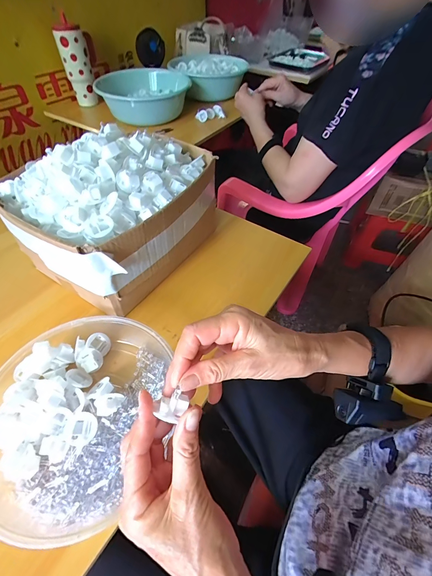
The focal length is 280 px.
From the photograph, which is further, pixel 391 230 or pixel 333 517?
pixel 391 230

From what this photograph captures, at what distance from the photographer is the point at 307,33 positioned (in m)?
1.49

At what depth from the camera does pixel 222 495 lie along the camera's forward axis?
0.73m

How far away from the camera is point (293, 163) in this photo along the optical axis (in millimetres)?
624

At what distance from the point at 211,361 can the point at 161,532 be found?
0.12m

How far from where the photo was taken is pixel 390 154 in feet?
1.75

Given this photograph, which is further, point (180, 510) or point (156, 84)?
point (156, 84)

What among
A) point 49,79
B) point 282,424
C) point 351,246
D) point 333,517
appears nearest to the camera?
point 333,517

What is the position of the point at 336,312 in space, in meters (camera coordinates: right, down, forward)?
(0.466, 0.096, 1.068)

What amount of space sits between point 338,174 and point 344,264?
645 millimetres

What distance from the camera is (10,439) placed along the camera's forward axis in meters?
0.31

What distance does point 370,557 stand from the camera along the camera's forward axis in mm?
213

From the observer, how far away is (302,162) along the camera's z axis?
0.60 metres

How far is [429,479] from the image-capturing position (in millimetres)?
207

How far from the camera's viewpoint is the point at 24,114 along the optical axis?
35.55 inches

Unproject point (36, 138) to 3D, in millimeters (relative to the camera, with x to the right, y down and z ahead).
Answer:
(-629, -524, 966)

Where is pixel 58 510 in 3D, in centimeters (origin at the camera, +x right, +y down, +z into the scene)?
(-15.3, 21.6, 26.7)

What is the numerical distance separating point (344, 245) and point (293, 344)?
1.05 metres

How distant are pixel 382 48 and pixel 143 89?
0.75 m

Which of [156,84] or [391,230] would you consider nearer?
[156,84]

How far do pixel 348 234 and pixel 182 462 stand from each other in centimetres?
113.0

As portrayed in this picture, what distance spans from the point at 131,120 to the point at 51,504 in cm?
97.6

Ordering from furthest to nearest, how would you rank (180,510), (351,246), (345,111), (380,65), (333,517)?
(351,246) → (345,111) → (380,65) → (333,517) → (180,510)
